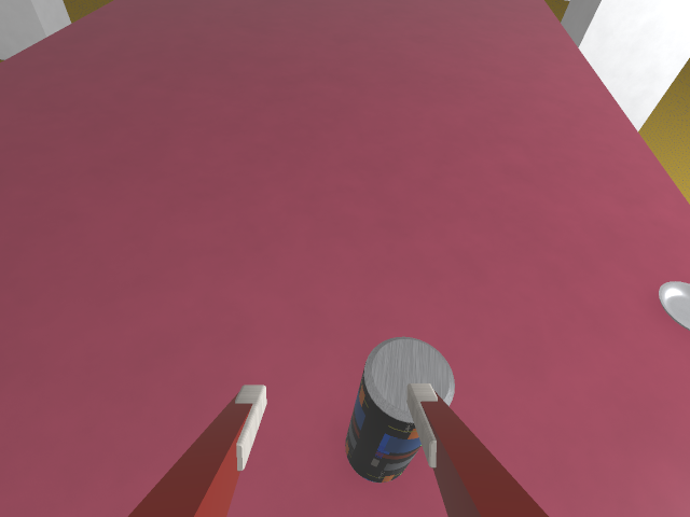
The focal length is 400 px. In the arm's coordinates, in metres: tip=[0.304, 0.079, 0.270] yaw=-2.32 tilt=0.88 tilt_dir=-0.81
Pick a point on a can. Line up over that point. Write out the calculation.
Can: at (386, 407)
Where the gripper would land if it went straight down: (318, 504)
Gap right in the picture ~ 0.031 m
Gap up in the picture ~ 0.021 m
Picture right, in the arm's axes = (cos(yaw), sin(yaw)) = (cos(-2.32), sin(-2.32)) = (-0.681, -0.732)
Picture up, in the arm's axes = (-sin(yaw), cos(yaw)) = (0.732, -0.681)
Move = gap right * picture right + gap up * picture up = 0.031 * (-0.681, -0.732) + 0.021 * (0.732, -0.681) = (-0.006, -0.037) m
Target = tip + move = (0.304, 0.079) + (-0.006, -0.037) = (0.298, 0.042) m
Length of the move = sqrt((-0.006)**2 + (-0.037)**2) = 0.037 m
Lined up already (within 0.02 m)? 0.037 >= 0.02, so no
